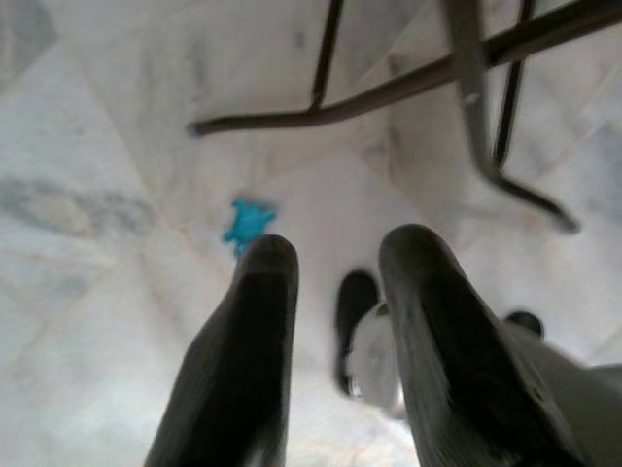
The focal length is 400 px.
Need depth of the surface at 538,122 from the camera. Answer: The surface at 538,122 is at a depth of 0.67 meters.
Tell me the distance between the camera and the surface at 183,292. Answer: From where the picture was taken, the surface at 183,292 is about 0.64 meters away.
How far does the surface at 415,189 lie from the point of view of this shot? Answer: Measured from the camera, the surface at 415,189 is 0.65 meters away.
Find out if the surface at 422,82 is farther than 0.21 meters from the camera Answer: yes
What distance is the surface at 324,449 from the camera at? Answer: The depth of the surface at 324,449 is 0.64 meters.
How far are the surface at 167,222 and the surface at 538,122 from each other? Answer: The distance from the surface at 167,222 to the surface at 538,122 is 0.64 meters.
